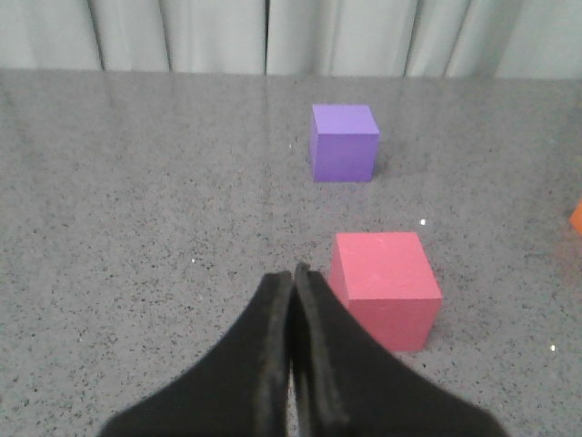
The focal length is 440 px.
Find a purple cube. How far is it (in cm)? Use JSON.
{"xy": [344, 129], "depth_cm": 43.6}
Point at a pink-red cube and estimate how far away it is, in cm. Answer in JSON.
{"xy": [383, 279], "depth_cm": 28.9}
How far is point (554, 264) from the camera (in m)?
0.386
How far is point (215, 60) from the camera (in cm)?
66.5
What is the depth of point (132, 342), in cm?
31.6
